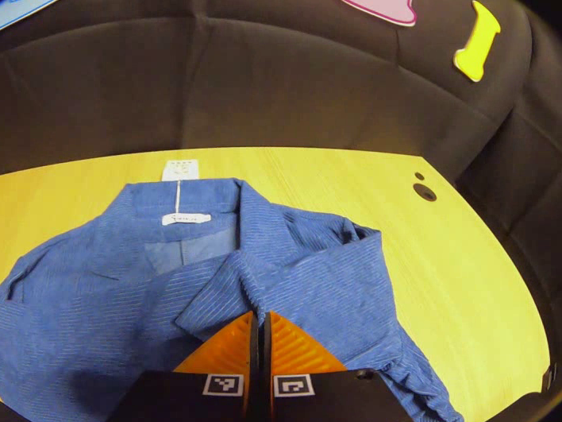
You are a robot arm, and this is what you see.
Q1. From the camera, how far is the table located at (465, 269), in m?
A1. roughly 0.317 meters

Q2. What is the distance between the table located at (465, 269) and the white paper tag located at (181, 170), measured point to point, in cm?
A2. roughly 45.8 centimeters

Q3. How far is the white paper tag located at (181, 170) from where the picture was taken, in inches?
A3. roughly 12.6 inches

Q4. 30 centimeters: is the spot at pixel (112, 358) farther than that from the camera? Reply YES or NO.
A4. NO

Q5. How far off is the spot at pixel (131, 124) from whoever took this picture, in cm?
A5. roughly 29.1 centimeters

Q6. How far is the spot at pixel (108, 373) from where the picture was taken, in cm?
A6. roughly 12.4 centimeters

